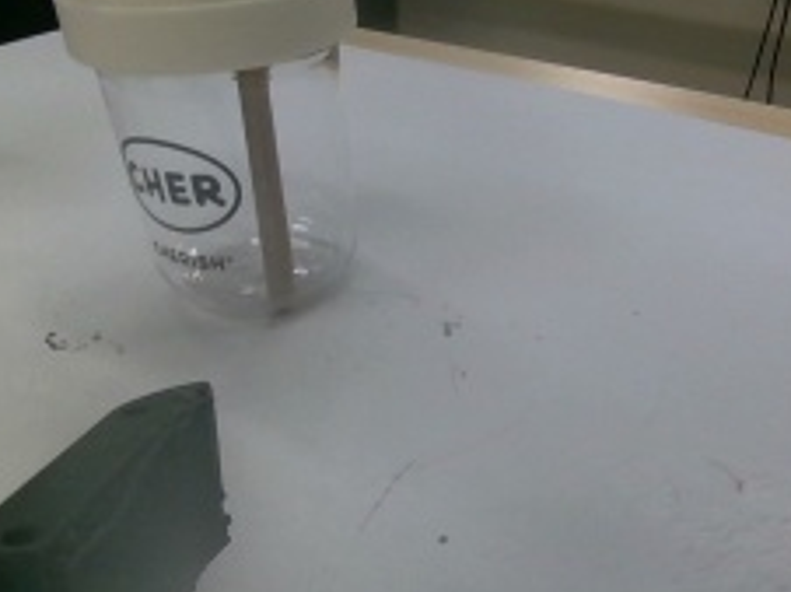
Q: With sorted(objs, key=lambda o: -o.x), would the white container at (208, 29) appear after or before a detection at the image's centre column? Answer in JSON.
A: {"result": "after"}
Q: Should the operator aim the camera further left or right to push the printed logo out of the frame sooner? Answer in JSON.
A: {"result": "right"}
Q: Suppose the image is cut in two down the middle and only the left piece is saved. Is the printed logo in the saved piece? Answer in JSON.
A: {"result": "yes"}
